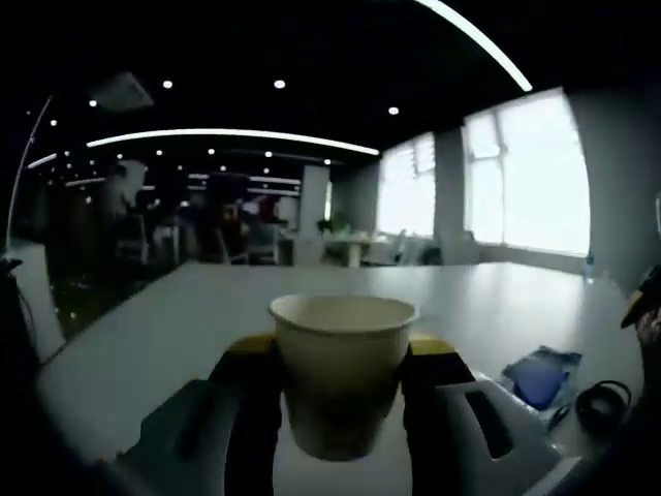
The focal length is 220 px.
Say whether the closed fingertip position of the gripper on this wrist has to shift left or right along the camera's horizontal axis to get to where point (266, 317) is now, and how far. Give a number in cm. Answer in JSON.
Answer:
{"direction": "left", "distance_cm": 14.5}

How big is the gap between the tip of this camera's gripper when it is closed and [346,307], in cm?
1.4

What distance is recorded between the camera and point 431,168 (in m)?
3.230

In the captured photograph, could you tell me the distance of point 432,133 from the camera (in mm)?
3132

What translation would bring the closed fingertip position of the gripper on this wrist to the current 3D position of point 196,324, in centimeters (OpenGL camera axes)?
(-25.8, -10.0, -19.3)

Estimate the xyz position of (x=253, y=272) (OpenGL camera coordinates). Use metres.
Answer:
(-0.325, -0.114, -0.781)

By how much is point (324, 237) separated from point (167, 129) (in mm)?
3746

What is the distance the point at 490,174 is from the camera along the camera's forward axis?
2.186 m

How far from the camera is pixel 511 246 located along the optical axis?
189.7cm

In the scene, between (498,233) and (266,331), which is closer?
(266,331)

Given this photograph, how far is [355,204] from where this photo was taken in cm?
570.5

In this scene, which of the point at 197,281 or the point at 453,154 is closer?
the point at 197,281

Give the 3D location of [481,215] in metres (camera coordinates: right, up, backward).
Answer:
(1.795, 0.337, -2.343)

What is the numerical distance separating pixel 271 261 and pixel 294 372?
2932mm

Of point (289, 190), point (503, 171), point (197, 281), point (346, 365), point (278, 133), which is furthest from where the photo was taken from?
point (289, 190)

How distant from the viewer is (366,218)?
5.127 meters

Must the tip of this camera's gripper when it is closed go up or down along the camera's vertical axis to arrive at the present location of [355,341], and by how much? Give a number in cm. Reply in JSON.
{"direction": "up", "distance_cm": 1.8}

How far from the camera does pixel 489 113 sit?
201.7 centimetres

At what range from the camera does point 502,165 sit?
6.519 ft

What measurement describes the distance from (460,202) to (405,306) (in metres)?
3.075

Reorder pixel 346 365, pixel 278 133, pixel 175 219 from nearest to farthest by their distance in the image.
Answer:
pixel 346 365 < pixel 175 219 < pixel 278 133

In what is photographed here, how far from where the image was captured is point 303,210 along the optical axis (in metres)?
5.501

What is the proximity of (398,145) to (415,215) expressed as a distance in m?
1.595

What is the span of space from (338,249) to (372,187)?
172.8 centimetres

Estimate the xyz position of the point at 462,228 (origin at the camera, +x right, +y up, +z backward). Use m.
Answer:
(1.646, 0.179, -2.625)

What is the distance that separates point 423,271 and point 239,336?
3.173 ft

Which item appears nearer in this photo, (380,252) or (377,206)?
(380,252)
